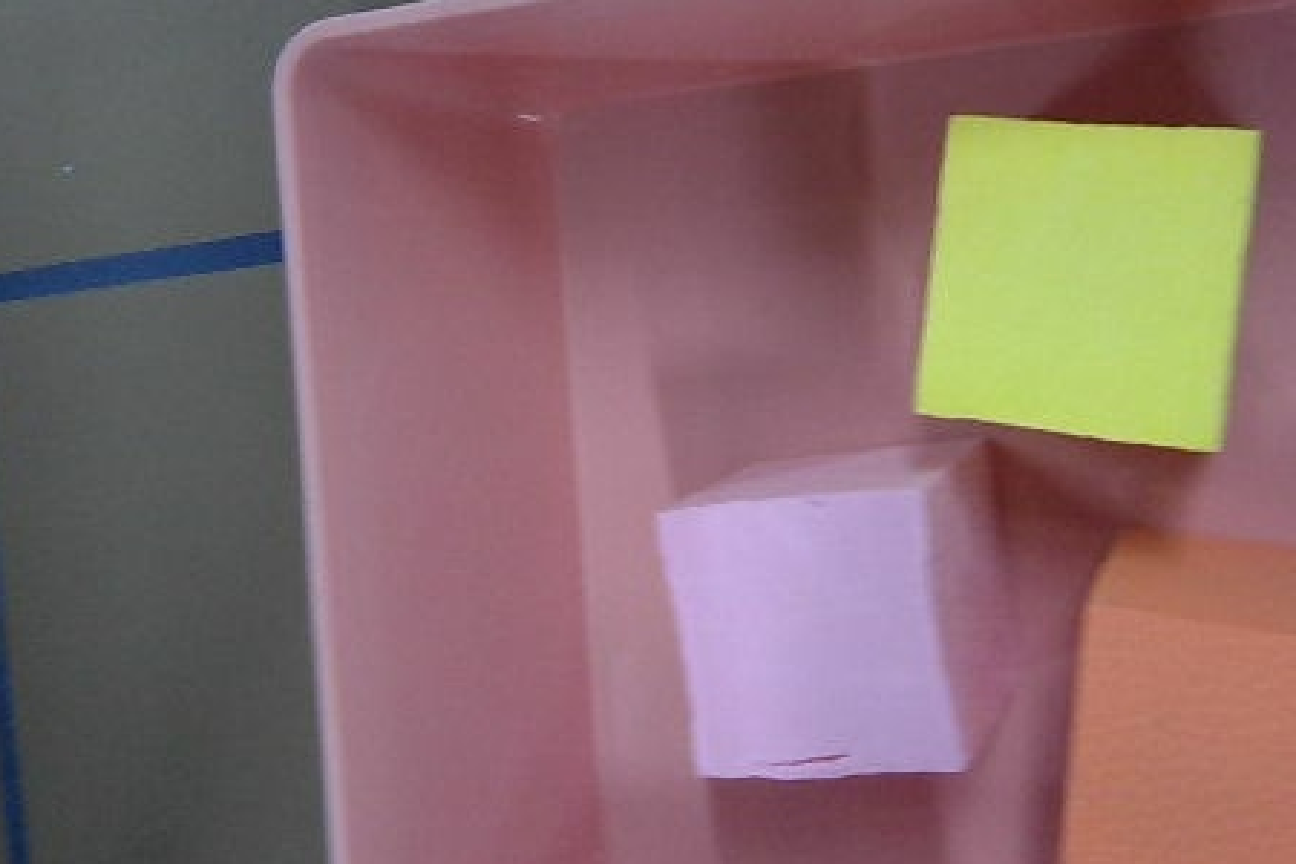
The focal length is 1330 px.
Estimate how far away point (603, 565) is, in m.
0.372
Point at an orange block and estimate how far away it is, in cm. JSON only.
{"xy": [1248, 669], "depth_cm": 25.4}
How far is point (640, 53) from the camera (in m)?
0.312
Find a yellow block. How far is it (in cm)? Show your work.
Pixel: (1090, 243)
Edges: (933, 254), (1239, 292)
Span in pixels = √((1239 - 933)² + (292 - 254)²) = 308 px
Real span ≈ 6.0 cm
Distance from the camera = focal length × real span / span in pixels = 1330 × 6.0 / 308 = 25.9 cm
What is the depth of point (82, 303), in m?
0.443
